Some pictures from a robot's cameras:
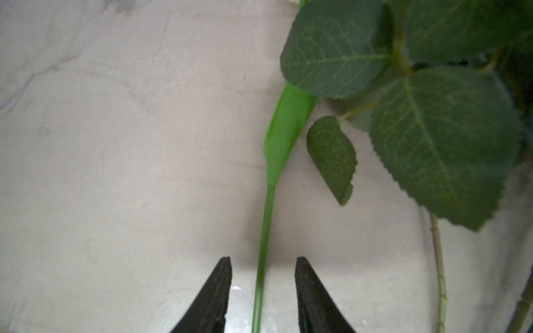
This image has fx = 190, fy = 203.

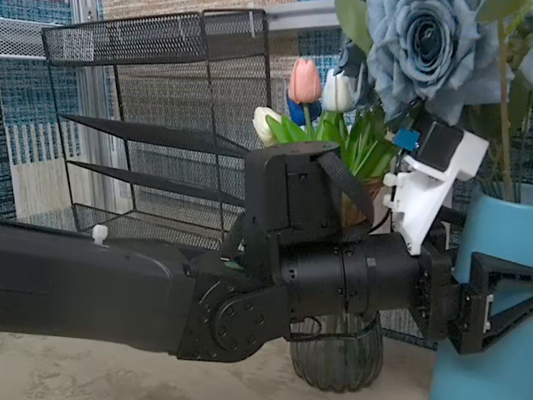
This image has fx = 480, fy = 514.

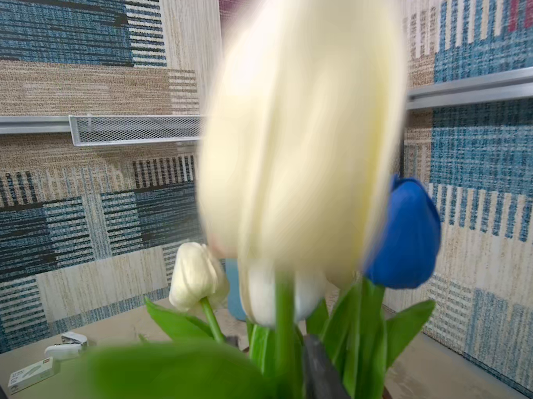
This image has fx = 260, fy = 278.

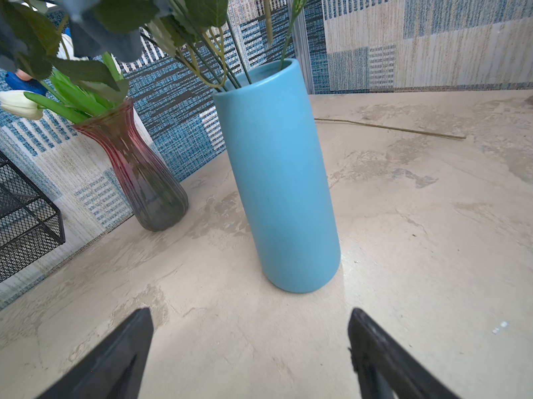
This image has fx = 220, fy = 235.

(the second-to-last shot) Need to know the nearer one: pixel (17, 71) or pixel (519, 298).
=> pixel (519, 298)
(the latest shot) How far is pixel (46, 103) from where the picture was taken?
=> ~10 in
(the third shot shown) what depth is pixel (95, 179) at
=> ~24 in
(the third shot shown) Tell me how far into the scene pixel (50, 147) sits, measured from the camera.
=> ~22 in
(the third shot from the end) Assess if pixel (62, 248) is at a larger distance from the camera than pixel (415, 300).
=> no
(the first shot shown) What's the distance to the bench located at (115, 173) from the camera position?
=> ~5 in
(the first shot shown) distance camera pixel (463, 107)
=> ~2 in
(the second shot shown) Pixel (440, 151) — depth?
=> ~13 in
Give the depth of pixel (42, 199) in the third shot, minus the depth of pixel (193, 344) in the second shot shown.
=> 10 in
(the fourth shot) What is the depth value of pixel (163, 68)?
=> ~20 in
